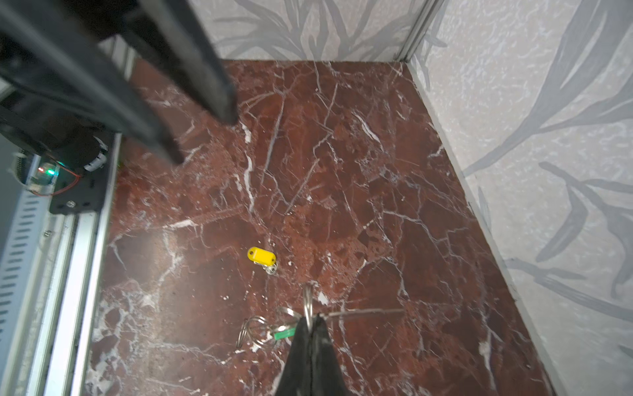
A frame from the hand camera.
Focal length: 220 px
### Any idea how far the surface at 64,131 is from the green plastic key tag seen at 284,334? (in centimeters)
I get 42.0 centimeters.

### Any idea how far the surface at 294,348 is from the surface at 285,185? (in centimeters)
I get 38.3 centimeters.

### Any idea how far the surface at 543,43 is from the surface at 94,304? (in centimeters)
I get 82.4 centimeters.

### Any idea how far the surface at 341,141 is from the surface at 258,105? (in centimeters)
I get 20.4 centimeters.

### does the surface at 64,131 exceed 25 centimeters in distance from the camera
Yes

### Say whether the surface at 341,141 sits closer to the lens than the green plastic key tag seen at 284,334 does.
No

